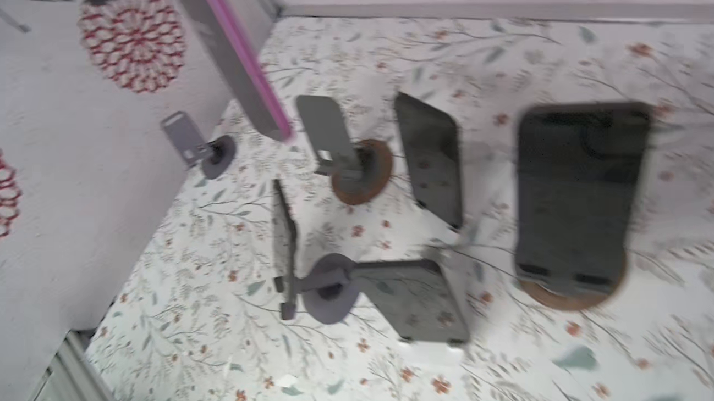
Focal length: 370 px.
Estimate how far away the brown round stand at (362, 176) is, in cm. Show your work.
True span ≈ 9.1 cm
Edge pixels: (342, 201), (387, 145)
Span in the image = √((387 - 342)² + (201 - 145)²) = 72 px
Depth = focal length × true span / span in the image = 370 × 9.1 / 72 = 46.8 cm
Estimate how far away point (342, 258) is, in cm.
47.3
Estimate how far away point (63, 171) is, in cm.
60.9
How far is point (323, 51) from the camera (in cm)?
63.9
